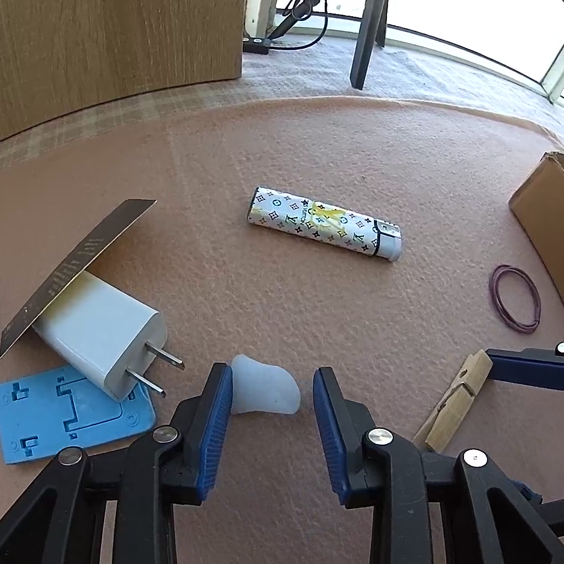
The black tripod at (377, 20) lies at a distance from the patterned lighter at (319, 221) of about 25 cm.
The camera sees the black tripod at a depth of 22 cm.
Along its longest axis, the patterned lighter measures 8 cm.
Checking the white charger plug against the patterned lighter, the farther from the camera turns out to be the patterned lighter.
